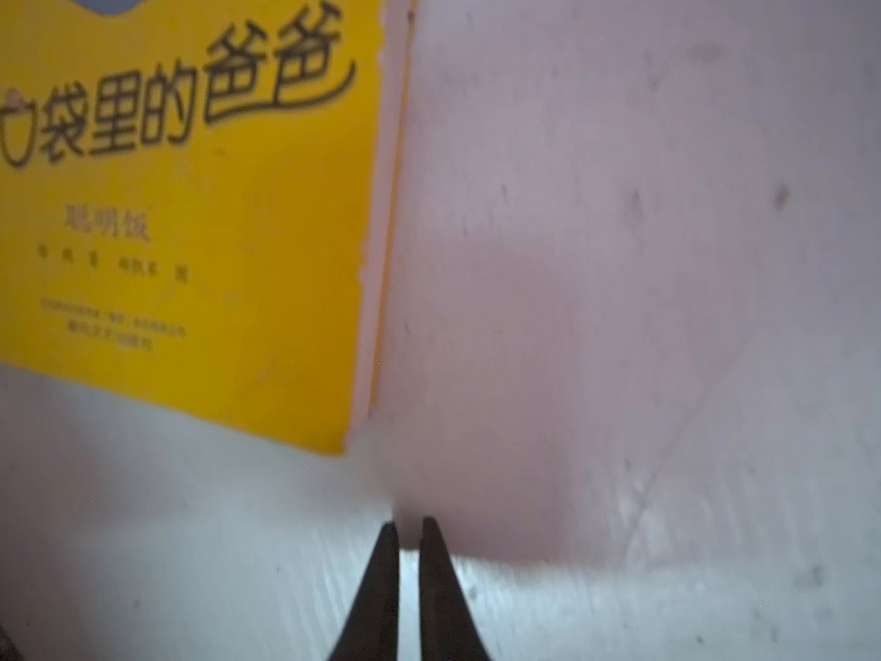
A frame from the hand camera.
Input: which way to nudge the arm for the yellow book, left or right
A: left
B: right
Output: A
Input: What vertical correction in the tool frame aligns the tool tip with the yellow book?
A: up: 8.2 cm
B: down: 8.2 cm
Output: A
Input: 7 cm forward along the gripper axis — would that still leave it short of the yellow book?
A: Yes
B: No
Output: B
